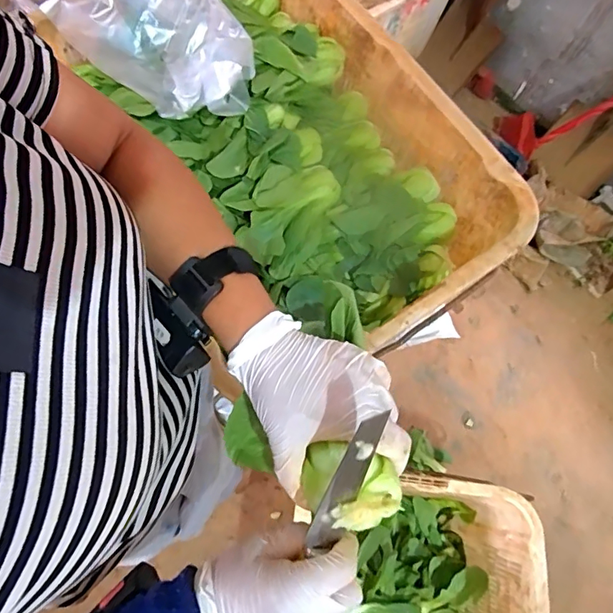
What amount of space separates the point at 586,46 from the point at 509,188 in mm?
1117

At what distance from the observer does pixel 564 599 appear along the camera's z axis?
50.39 inches

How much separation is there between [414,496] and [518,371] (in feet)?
1.626

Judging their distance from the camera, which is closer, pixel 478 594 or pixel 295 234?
pixel 295 234

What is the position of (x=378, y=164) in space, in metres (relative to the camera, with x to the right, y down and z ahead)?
(0.113, -0.229, 0.783)

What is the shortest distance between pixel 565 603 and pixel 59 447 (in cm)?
147.8

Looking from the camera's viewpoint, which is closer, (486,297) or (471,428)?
(471,428)

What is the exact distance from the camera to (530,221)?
61.6 centimetres

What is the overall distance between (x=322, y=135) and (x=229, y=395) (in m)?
0.460

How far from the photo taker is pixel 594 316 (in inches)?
60.93

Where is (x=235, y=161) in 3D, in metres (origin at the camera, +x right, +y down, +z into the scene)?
(-0.110, -0.223, 0.720)

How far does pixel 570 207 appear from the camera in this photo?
5.009ft

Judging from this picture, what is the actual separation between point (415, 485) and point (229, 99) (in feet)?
2.680

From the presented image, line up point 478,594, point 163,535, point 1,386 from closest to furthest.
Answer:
point 1,386 < point 163,535 < point 478,594

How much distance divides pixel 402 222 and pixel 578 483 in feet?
3.614

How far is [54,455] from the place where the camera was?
217mm

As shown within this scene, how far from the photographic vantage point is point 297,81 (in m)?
0.718

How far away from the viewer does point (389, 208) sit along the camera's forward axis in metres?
0.708

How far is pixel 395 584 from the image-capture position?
1.114m

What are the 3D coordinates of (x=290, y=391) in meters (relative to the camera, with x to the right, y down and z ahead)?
(-0.011, 0.056, 0.311)

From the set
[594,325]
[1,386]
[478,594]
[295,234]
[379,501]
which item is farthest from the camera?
[594,325]

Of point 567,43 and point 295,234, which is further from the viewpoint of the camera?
point 567,43

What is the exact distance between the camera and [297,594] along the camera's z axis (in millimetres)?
289
